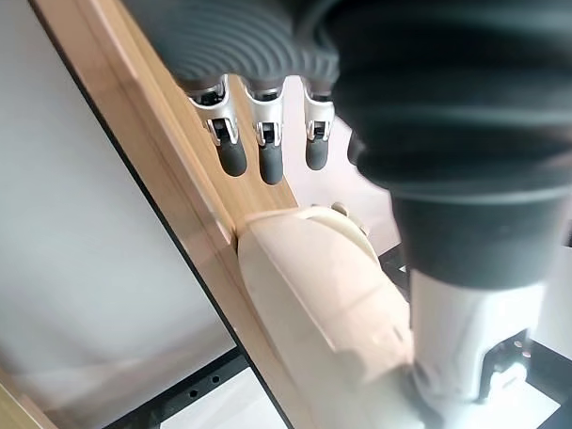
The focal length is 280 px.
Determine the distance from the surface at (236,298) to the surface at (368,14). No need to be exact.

They're about 11 cm apart.

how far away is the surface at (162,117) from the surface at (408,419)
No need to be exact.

Close to 13 cm.

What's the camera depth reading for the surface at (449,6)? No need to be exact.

Roughly 4 cm from the viewpoint.

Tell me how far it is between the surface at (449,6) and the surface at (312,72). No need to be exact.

3 cm

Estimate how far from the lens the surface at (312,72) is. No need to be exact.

Its depth is about 6 cm.

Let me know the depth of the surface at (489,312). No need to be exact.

6 cm or so.

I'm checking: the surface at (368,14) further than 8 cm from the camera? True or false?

False.

